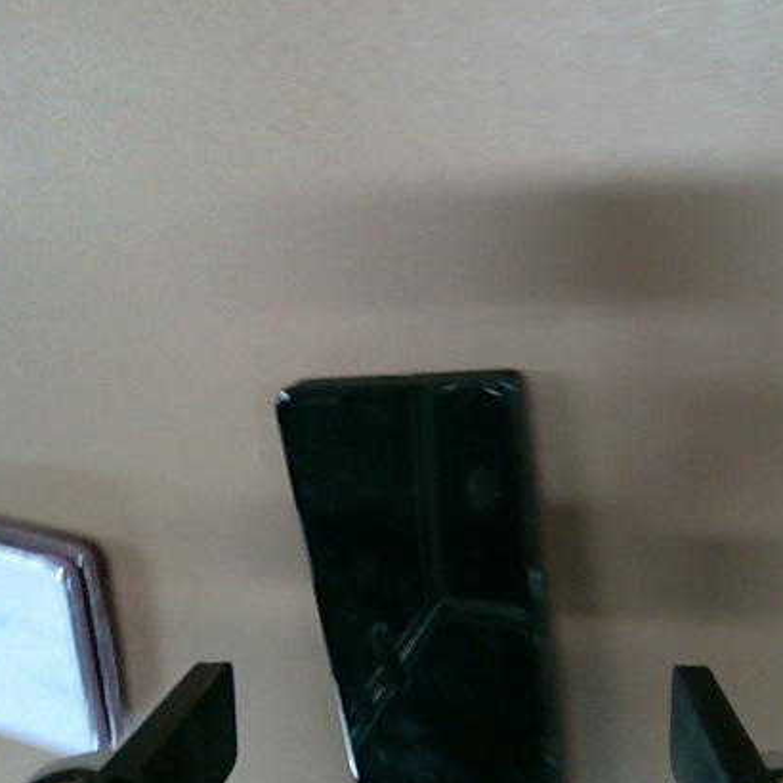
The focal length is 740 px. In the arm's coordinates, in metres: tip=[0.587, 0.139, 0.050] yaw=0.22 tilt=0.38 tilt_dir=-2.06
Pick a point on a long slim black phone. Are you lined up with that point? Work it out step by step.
Long slim black phone: at (428, 594)
Going straight down, the gripper lands at: (504, 564)
Offset right in the picture ≈ -0.022 m
Offset up in the picture ≈ -0.013 m
Picture right, in the arm's axes = (cos(yaw), sin(yaw)) = (cos(0.22), sin(0.22)) = (0.976, 0.218)
Picture up, in the arm's axes = (-sin(yaw), cos(yaw)) = (-0.218, 0.976)
Move = offset right · picture right + offset up · picture up = -0.022 · (0.976, 0.218) + (-0.013) · (-0.218, 0.976) = (-0.019, -0.017) m
Goal = tip + move = (0.587, 0.139) + (-0.019, -0.017) = (0.568, 0.122) m
Length of the move = √((-0.019)² + (-0.017)²) = 0.025 m
Lined up (within 0.02 m)? 0.025 ≥ 0.02, so no
